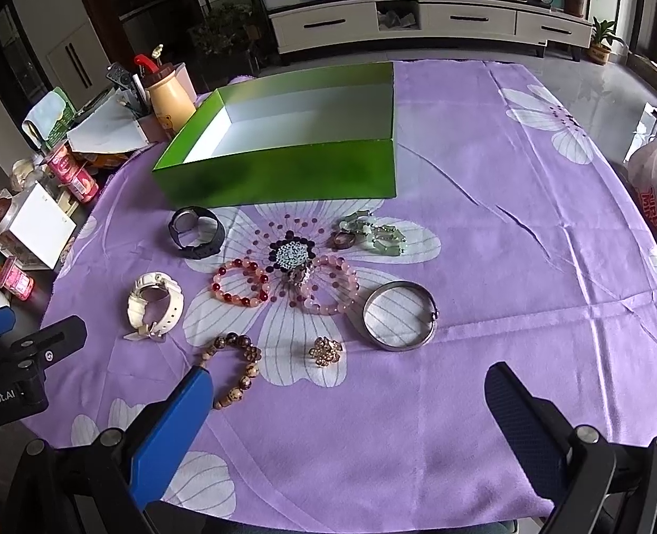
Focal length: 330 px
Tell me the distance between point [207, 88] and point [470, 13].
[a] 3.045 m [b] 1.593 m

b

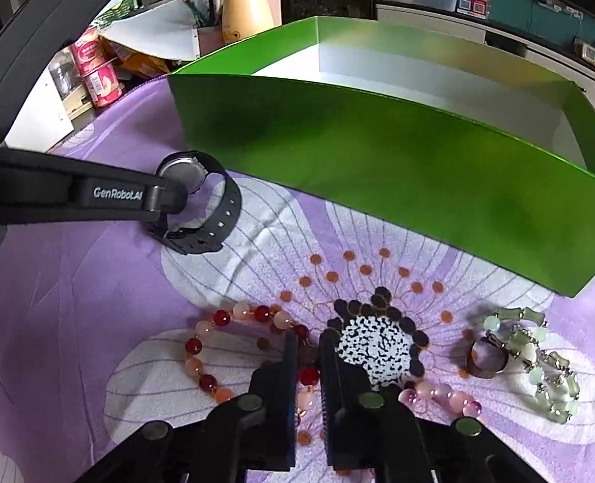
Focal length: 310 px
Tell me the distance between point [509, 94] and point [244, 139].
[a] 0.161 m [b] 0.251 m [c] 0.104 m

b

